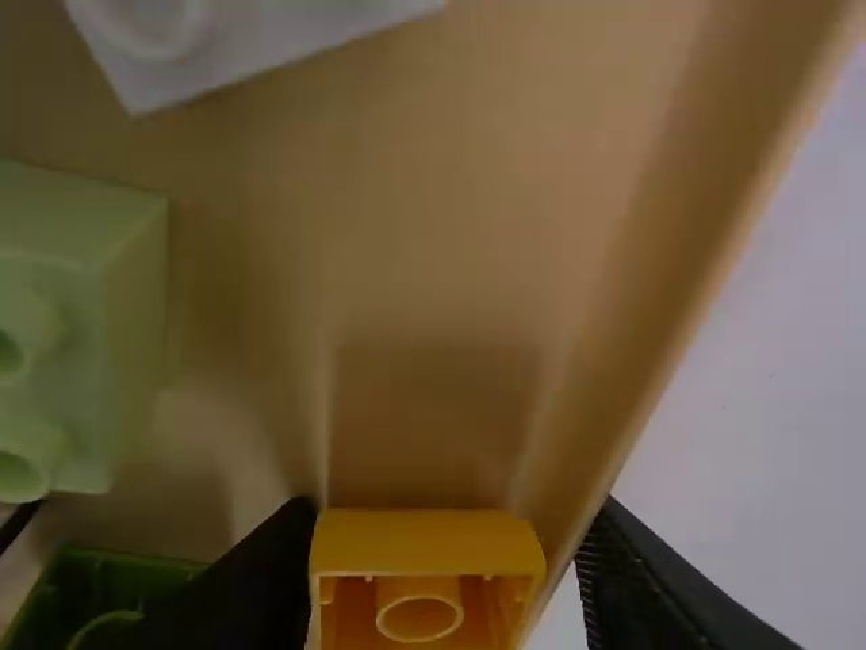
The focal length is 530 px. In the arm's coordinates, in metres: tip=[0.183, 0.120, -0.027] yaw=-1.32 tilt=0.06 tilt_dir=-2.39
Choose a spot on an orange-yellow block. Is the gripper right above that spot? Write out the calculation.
Orange-yellow block: at (426, 542)
Going straight down, the gripper lands at: (447, 522)
Gap right in the picture ≈ -0.003 m
Gap up in the picture ≈ 0.016 m (measured in the arm's xy plane; from this camera angle, the point appears below the landing spot)
Picture right, in the arm's axes = (cos(yaw), sin(yaw)) = (cos(-1.32), sin(-1.32)) = (0.248, -0.969)
Picture up, in the arm's axes = (-sin(yaw), cos(yaw)) = (0.969, 0.248)
Move = gap right * picture right + gap up * picture up = -0.003 * (0.248, -0.969) + 0.016 * (0.969, 0.248) = (0.015, 0.007) m
Target = tip + move = (0.183, 0.120) + (0.015, 0.007) = (0.198, 0.127) m
Distance to move = sqrt(0.015^2 + 0.007^2) = 0.017 m
Lined up (within 0.02 m)? 0.017 < 0.02, so yes
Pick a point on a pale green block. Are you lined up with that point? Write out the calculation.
Pale green block: at (96, 325)
Going straight down, the gripper lands at: (447, 522)
Gap right in the picture ≈ -0.033 m
Gap up in the picture ≈ 0.054 m
Picture right, in the arm's axes = (cos(yaw), sin(yaw)) = (cos(-1.32), sin(-1.32)) = (0.248, -0.969)
Picture up, in the arm's axes = (-sin(yaw), cos(yaw)) = (0.969, 0.248)
Move = gap right * picture right + gap up * picture up = -0.033 * (0.248, -0.969) + 0.054 * (0.969, 0.248) = (0.044, 0.045) m
Target = tip + move = (0.183, 0.120) + (0.044, 0.045) = (0.227, 0.165) m
Distance to move = sqrt(0.044^2 + 0.045^2) = 0.063 m
Lined up (within 0.02 m)? 0.063 >= 0.02, so no
